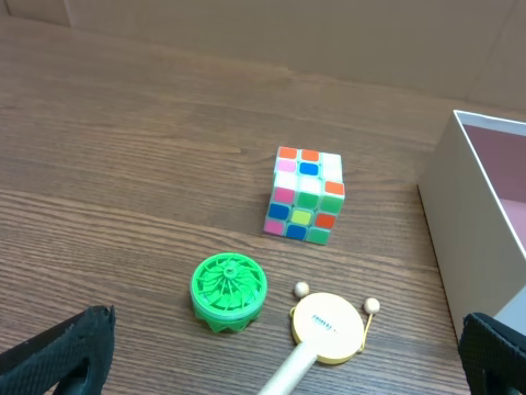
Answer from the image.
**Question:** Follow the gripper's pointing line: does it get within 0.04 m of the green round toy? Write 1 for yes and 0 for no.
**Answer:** 0

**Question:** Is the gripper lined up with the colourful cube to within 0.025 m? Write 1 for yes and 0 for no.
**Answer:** 0

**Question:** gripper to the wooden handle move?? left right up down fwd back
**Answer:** That's 0.001 m to the right, 0.115 m down and 0.076 m forward.

